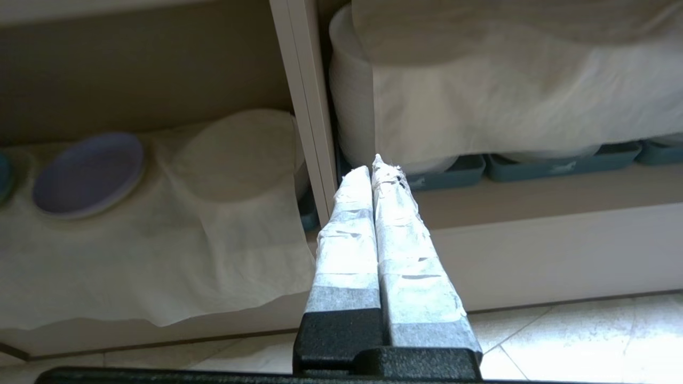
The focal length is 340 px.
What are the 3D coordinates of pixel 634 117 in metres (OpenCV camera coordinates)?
(0.456, -0.121, 0.523)

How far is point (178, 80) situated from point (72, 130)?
0.941ft

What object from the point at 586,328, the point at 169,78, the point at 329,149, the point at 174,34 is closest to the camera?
the point at 329,149

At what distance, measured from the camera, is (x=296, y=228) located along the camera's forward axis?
554 millimetres

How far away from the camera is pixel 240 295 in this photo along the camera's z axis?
23.16 inches

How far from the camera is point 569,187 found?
0.591m

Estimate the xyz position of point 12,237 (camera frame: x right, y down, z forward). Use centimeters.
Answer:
(-55.7, 7.2, 56.7)

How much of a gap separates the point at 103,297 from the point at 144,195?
0.607 feet

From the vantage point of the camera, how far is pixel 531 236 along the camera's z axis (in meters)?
0.586

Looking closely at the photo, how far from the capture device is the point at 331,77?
0.546 m

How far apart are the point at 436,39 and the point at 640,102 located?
12.77 inches

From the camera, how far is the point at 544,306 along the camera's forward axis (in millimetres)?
845

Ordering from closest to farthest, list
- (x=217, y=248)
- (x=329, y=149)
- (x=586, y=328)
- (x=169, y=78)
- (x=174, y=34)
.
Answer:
(x=329, y=149)
(x=217, y=248)
(x=174, y=34)
(x=169, y=78)
(x=586, y=328)

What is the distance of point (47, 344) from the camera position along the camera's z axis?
802 millimetres

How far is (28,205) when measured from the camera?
1.930 ft

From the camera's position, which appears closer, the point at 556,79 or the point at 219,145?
the point at 556,79

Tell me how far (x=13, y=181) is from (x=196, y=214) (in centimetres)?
38.3

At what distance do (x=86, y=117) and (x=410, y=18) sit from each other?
69.4 cm

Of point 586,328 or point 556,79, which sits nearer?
point 556,79

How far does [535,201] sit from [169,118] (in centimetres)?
75.1

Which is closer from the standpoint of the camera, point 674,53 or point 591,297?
point 674,53

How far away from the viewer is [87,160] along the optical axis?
64.5 centimetres

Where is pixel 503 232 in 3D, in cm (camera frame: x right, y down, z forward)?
(27.4, 6.5, 57.6)
